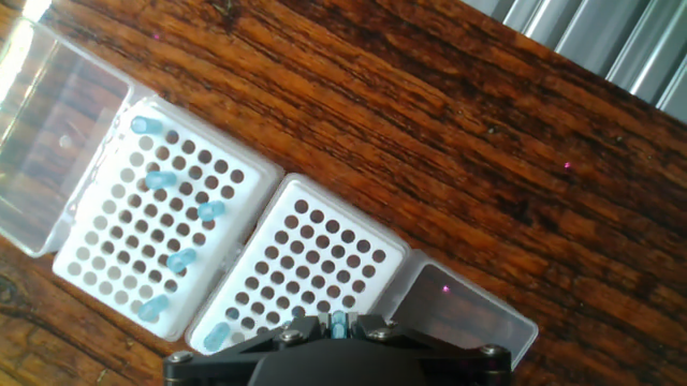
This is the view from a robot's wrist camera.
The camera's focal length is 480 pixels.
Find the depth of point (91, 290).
11.0 in.
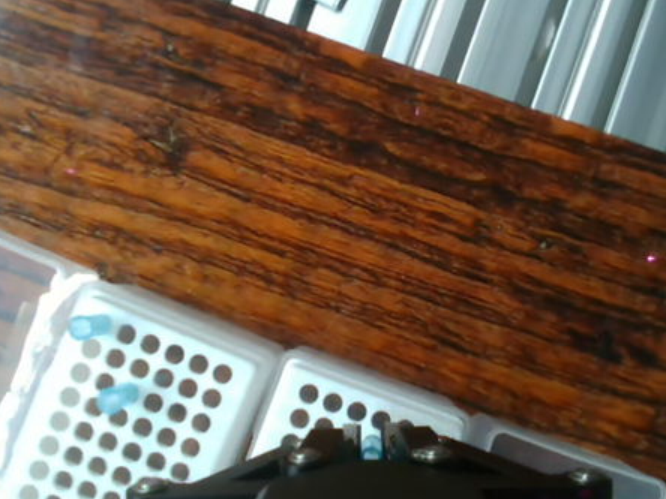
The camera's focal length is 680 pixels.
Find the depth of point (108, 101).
13.6 in.
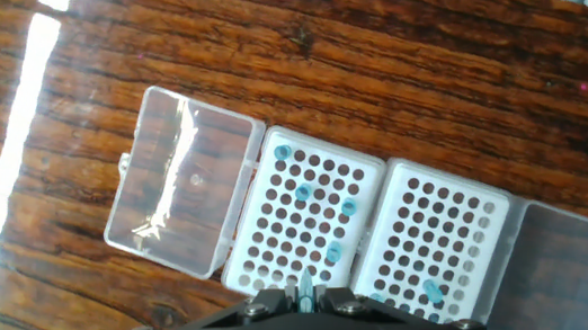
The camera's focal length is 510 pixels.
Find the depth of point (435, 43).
15.2 in.
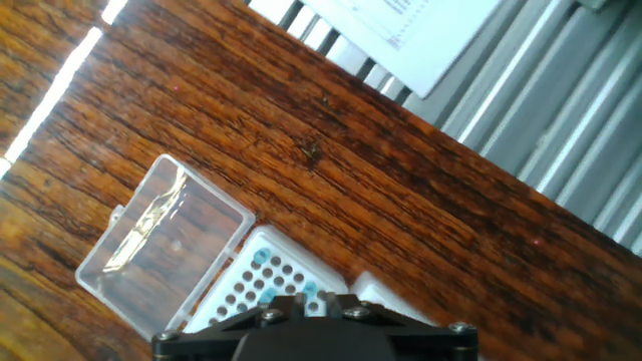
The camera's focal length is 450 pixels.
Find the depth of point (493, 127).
17.0 in.
